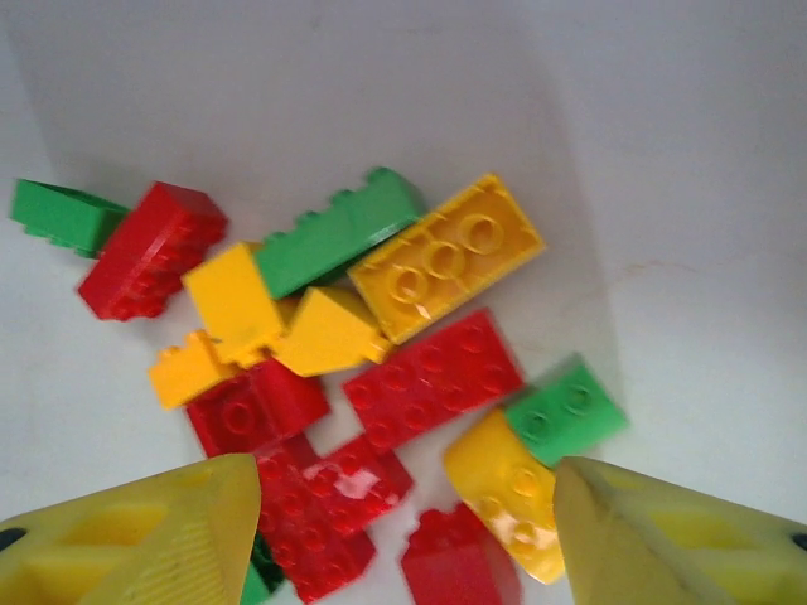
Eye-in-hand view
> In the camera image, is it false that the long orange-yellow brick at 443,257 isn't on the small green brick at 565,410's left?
Yes.
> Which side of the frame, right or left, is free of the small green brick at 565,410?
Left.
